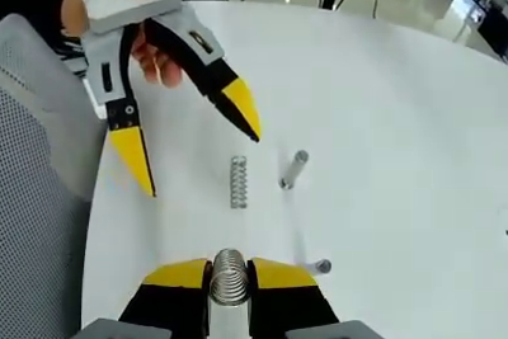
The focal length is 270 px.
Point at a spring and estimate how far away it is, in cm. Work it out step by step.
Position in the image: (239, 186)
Opposite edges: (238, 156), (238, 208)
Span in pixels = 208 - 156 = 52 px
Actual span ~ 5.4 cm
Depth = focal length * actual span / span in pixels = 270 * 5.4 / 52 = 28.0 cm
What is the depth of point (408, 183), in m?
0.27
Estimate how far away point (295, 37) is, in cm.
40.6
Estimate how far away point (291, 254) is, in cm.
23.0
